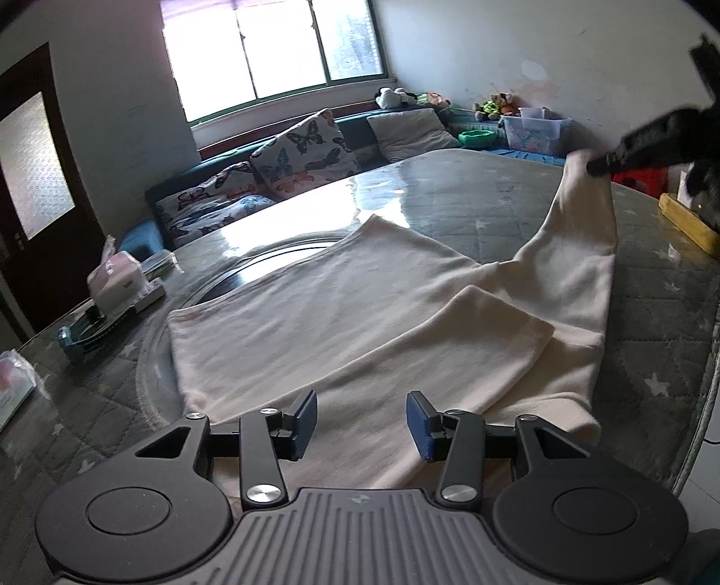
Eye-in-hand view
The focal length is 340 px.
the quilted star-patterned table at <473, 203> observed depth - 0.433 m.
the point at <218, 414> z distance from camera - 0.208 m.
the point at <189, 337>/the point at <117, 441> farther from lens - The point at <189, 337>.
the point at <350, 461> distance from the quilted star-patterned table at <473, 203> - 0.392 m.
the point at <350, 461> depth - 0.166 m.
spatial distance the point at <189, 337> to the point at <254, 244> - 0.213 m.
range to the point at <254, 244> - 0.467 m.
the point at <366, 190> vs the point at <451, 114> nearer - The point at <366, 190>.
